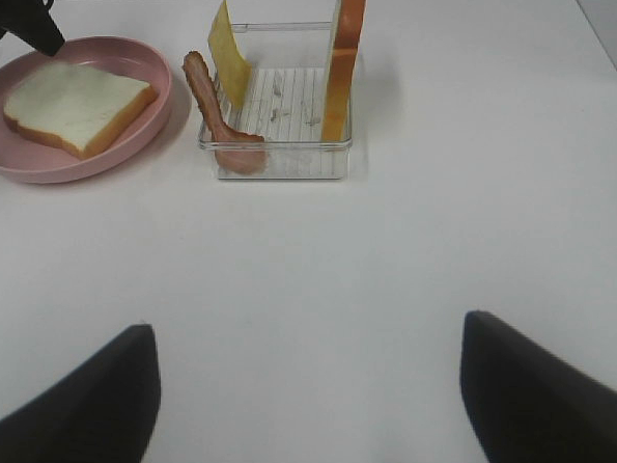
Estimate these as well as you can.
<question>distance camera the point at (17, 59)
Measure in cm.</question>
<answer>54.9 cm.</answer>
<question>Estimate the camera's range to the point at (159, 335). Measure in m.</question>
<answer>0.380 m.</answer>
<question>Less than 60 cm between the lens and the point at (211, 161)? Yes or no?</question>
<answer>Yes.</answer>
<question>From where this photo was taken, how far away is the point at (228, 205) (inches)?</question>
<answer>17.9 in.</answer>
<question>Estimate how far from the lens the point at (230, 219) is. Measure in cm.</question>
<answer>44.5 cm.</answer>
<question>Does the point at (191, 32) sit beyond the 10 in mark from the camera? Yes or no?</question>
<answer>Yes.</answer>
